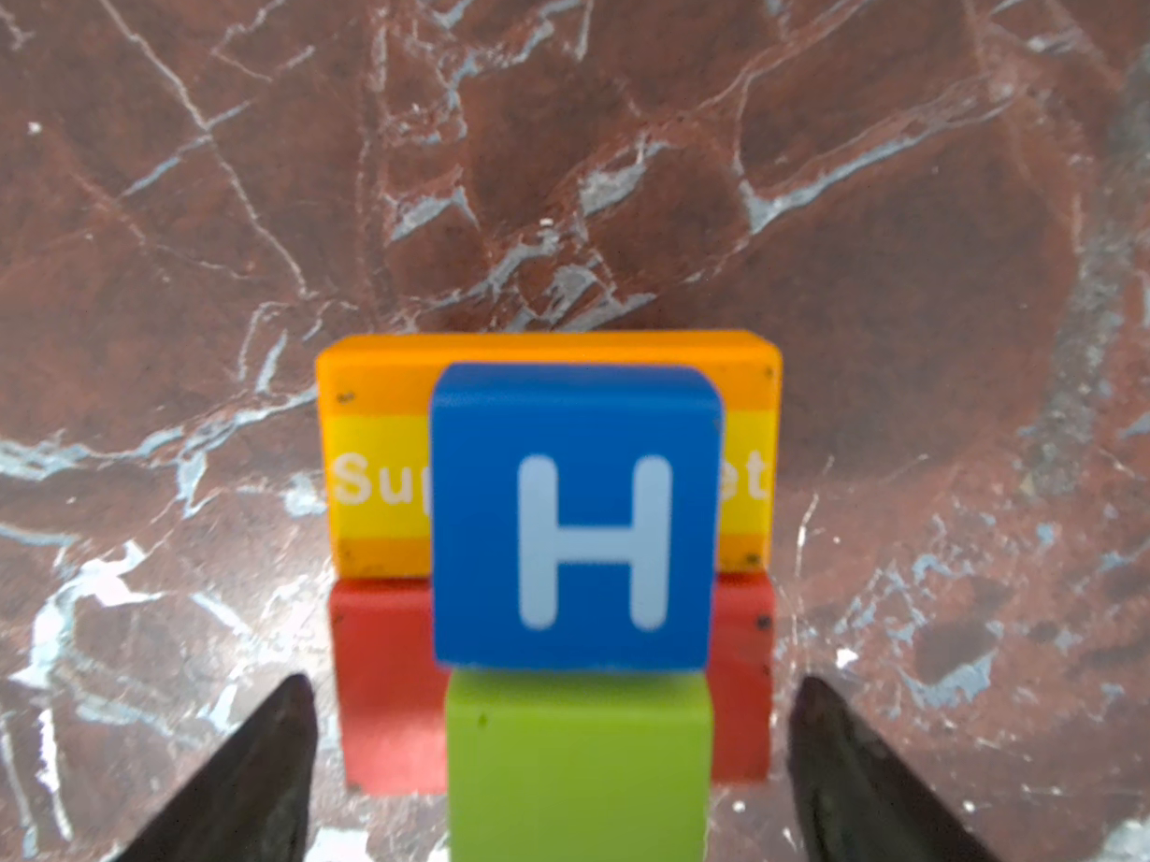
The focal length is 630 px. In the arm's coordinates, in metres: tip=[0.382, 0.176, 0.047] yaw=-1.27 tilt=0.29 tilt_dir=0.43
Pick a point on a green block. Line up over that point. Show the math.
Green block: pixel (578, 754)
Spot straight below the gripper: (538, 706)
Offset right in the picture ≈ 0.005 m
Offset up in the picture ≈ 0.013 m, after correcting for the viewing angle (in raw pixels, the point is below the landing spot)
Picture right, in the arm's axes = (cos(yaw), sin(yaw)) = (cos(-1.27), sin(-1.27)) = (0.296, -0.955)
Picture up, in the arm's axes = (-sin(yaw), cos(yaw)) = (0.955, 0.296)
Move = offset right × picture right + offset up × picture up = 0.005 × (0.296, -0.955) + 0.013 × (0.955, 0.296) = (0.014, -0.001) m
Goal = tip + move = (0.382, 0.176) + (0.014, -0.001) = (0.396, 0.175) m
Length of the move = √(0.014² + (-0.001)²) = 0.014 m
Already lined up (within 0.02 m)? 0.014 < 0.02, so yes
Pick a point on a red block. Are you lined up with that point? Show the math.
Red block: pixel (391, 676)
Spot straight below the gripper: (538, 706)
Offset right in the picture ≈ -0.020 m
Offset up in the picture ≈ 0.010 m
Picture right, in the arm's axes = (cos(yaw), sin(yaw)) = (cos(-1.27), sin(-1.27)) = (0.296, -0.955)
Picture up, in the arm's axes = (-sin(yaw), cos(yaw)) = (0.955, 0.296)
Move = offset right × picture right + offset up × picture up = -0.020 × (0.296, -0.955) + 0.010 × (0.955, 0.296) = (0.004, 0.022) m
Goal = tip + move = (0.382, 0.176) + (0.004, 0.022) = (0.386, 0.198) m
Length of the move = √(0.004² + 0.022²) = 0.022 m
Lined up (within 0.02 m)? 0.022 ≥ 0.02, so no
